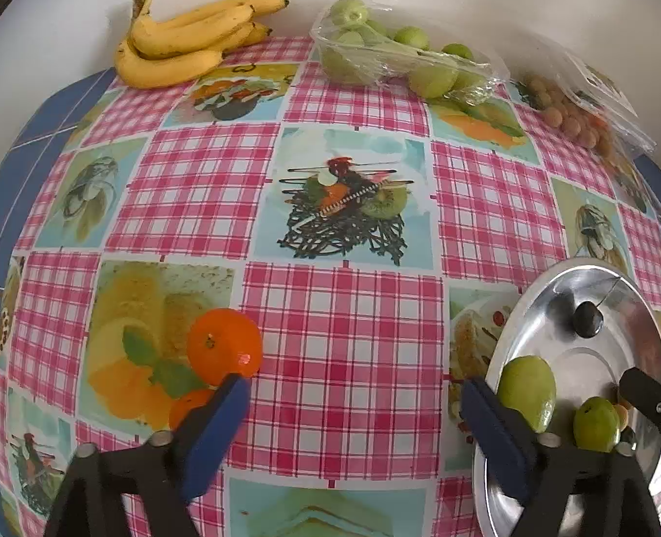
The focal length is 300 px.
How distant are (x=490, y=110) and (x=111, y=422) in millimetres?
430

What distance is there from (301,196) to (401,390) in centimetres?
13.8

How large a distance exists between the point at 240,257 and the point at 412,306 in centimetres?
10.9

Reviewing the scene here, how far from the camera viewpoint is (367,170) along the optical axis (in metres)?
0.209

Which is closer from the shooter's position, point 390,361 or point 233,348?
point 233,348

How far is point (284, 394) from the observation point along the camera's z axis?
0.496 feet

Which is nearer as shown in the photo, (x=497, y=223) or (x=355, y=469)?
(x=355, y=469)

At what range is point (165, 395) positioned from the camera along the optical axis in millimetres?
147

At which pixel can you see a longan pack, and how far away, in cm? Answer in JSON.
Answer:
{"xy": [571, 111], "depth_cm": 24.9}

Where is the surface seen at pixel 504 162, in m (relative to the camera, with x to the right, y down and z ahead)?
(0.151, -0.098, 0.222)

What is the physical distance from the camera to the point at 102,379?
0.147m

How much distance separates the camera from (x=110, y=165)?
0.214m

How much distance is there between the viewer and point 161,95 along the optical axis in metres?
0.257

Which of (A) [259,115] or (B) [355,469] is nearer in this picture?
(B) [355,469]

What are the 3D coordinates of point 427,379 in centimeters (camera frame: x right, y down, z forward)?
(5.5, 6.3, 15.6)

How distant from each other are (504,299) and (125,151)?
1.120 feet

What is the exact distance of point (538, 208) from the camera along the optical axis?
0.674 ft

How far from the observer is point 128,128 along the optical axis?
0.764 feet

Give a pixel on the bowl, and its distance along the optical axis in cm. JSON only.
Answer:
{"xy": [542, 301], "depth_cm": 15.3}
